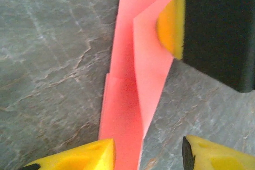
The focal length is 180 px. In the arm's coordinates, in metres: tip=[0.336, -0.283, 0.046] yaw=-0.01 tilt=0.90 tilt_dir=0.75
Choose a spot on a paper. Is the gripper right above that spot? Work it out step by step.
Paper: pixel (123, 101)
Going straight down, the gripper lands at: (115, 137)
Error right in the image ≈ 0.006 m
Error up in the image ≈ 0.023 m
Image right, in the arm's axes = (cos(yaw), sin(yaw)) = (cos(-0.01), sin(-0.01)) = (1.000, -0.010)
Image up, in the arm's axes = (-sin(yaw), cos(yaw)) = (0.010, 1.000)
Move = error right × image right + error up × image up = 0.006 × (1.000, -0.010) + 0.023 × (0.010, 1.000) = (0.006, 0.023) m
New position = tip + move = (0.336, -0.283) + (0.006, 0.023) = (0.342, -0.260) m
Distance to move = √(0.006² + 0.023²) = 0.024 m
Lined up (within 0.02 m)? 0.024 ≥ 0.02, so no
